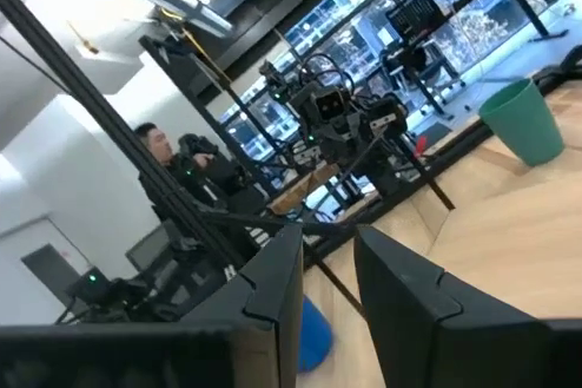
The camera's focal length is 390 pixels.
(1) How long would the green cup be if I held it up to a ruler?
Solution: 11.5 cm
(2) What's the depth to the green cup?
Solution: 48.9 cm
